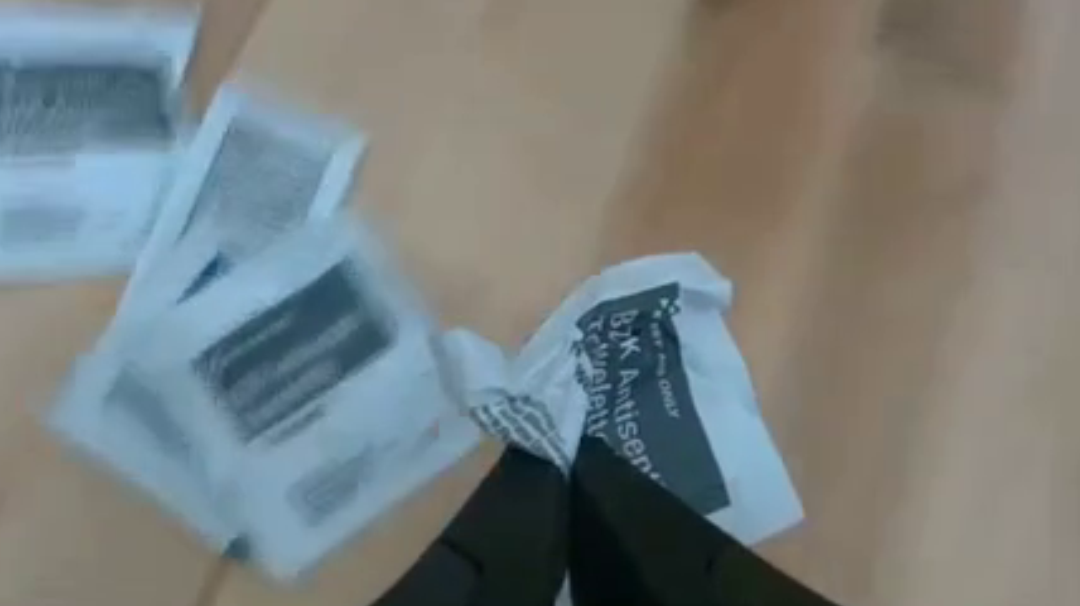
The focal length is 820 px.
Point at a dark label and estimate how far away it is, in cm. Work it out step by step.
Position in the image: (319, 337)
Edges: (223, 400), (369, 300)
Size in pixels = sqrt((369 - 223)^2 + (400 - 300)^2) = 177 px
Actual size ≈ 3.5 cm
Depth = focal length * actual size / size in pixels = 820 * 3.5 / 177 = 16.2 cm
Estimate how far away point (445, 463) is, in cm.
16.5
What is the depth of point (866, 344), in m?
0.180
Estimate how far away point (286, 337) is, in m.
0.163
